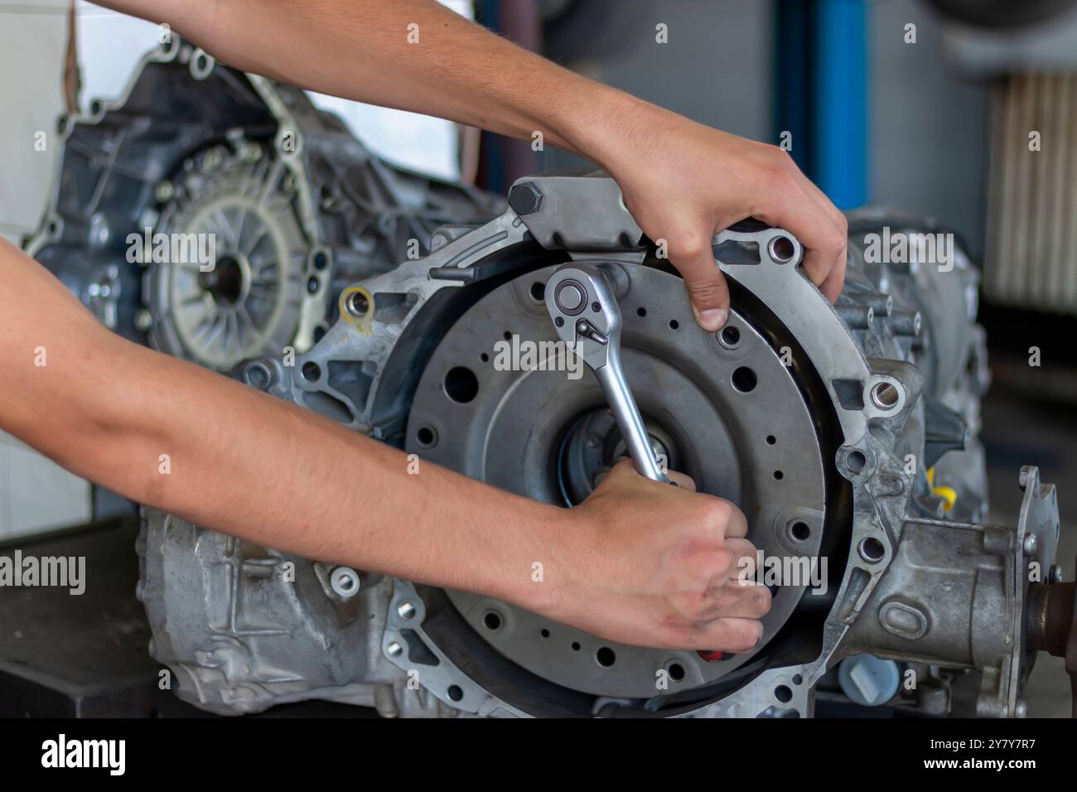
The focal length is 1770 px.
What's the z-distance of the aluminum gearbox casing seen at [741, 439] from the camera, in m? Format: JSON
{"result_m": 1.058}
